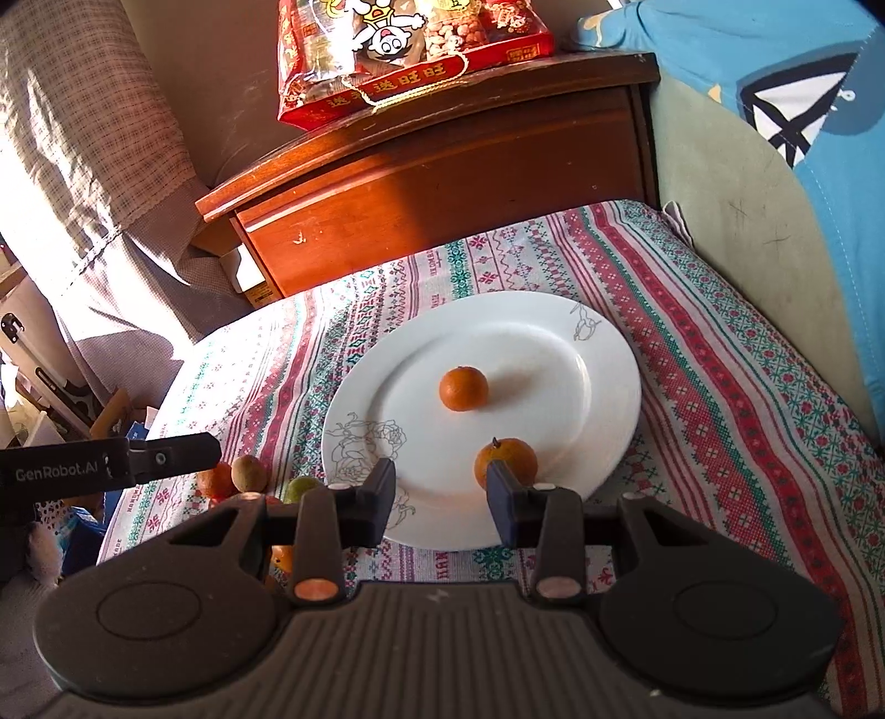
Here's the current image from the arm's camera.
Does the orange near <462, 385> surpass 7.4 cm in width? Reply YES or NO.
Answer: NO
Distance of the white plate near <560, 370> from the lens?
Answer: 25.4 cm
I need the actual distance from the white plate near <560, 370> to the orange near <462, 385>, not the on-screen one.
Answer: 6.4 cm
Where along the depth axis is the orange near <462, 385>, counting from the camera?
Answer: 24.7 cm
